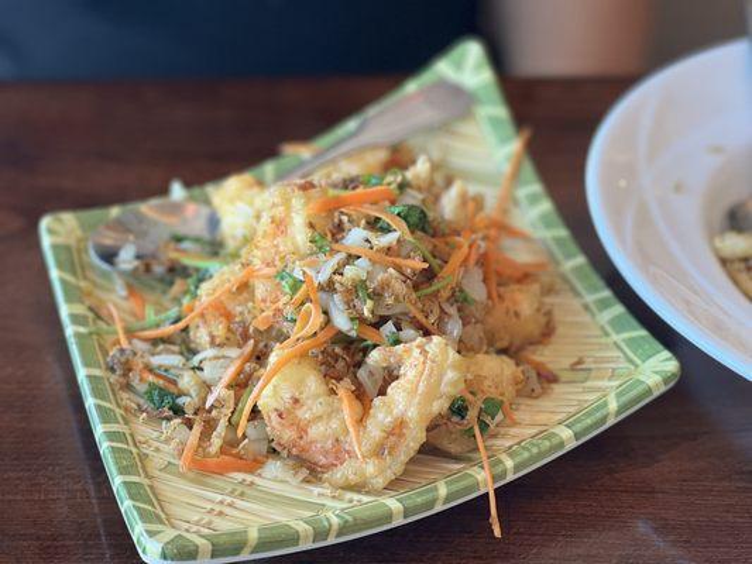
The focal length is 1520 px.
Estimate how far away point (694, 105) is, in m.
0.734
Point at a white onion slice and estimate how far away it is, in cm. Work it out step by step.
Position in the image: (215, 354)
Edges: (191, 358), (239, 348)
Apparent size = sqrt((239 - 191)^2 + (358 - 348)^2) = 49 px
Actual size: about 1.9 cm
Distance = focal length * actual size / apparent size = 1520 * 1.9 / 49 = 58.9 cm
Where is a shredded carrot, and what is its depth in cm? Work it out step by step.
Position in the image: (206, 303)
Edges: (136, 337), (271, 268)
Apparent size = sqrt((271 - 136)^2 + (337 - 268)^2) = 152 px
Actual size: about 5.9 cm
Distance = focal length * actual size / apparent size = 1520 * 5.9 / 152 = 59.0 cm
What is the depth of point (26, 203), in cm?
73.4
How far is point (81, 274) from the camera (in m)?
0.651
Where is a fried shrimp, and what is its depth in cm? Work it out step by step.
Position in the image: (383, 425)
Edges: (274, 443), (463, 379)
Apparent size = sqrt((463 - 274)^2 + (443 - 379)^2) = 200 px
Actual size: about 7.1 cm
Distance = focal length * actual size / apparent size = 1520 * 7.1 / 200 = 54.0 cm
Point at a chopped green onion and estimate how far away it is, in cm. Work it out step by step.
Position in the image: (199, 261)
Edges: (170, 257), (226, 264)
Apparent size = sqrt((226 - 170)^2 + (264 - 257)^2) = 56 px
Actual size: about 2.4 cm
Distance = focal length * actual size / apparent size = 1520 * 2.4 / 56 = 65.1 cm
